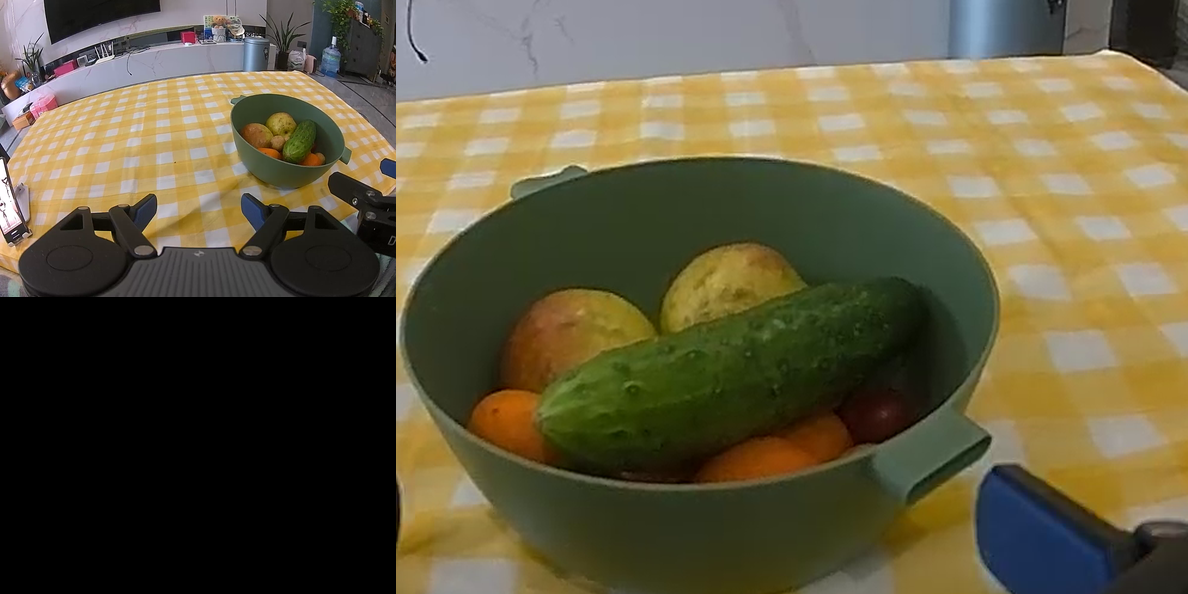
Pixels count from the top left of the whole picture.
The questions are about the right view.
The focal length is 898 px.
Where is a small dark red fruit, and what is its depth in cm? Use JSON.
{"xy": [879, 410], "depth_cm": 30.2}
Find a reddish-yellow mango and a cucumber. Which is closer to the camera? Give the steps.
Reddish-yellow mango: pixel (572, 332), depth ≈ 31.1 cm
Cucumber: pixel (733, 374), depth ≈ 25.2 cm
Comparison: 25.2 < 31.1
Closer: cucumber
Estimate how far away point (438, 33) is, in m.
1.78
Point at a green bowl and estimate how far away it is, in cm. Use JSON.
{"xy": [704, 530], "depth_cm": 22.0}
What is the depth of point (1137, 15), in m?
1.89
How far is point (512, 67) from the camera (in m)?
1.83
